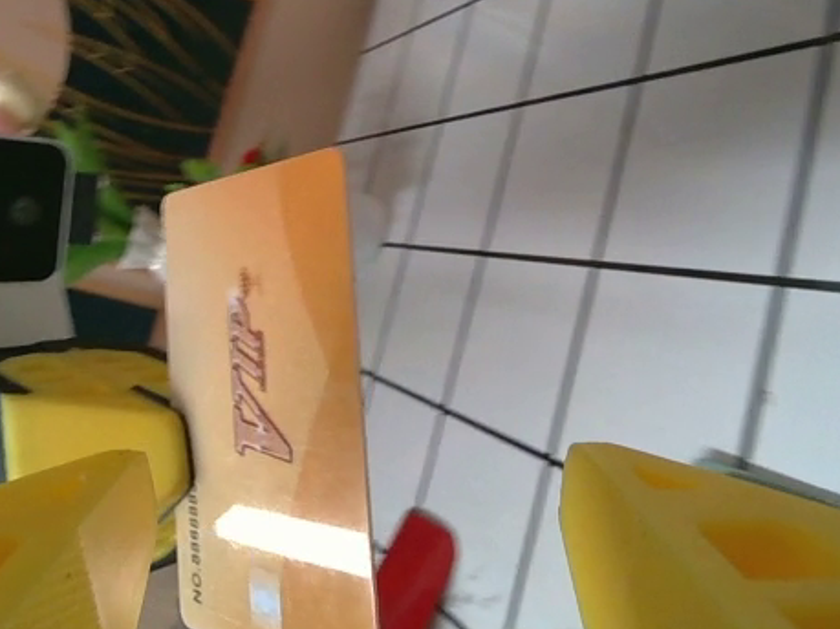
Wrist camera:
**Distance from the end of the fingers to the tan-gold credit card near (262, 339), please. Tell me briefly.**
3.9 centimetres from the fingertips.

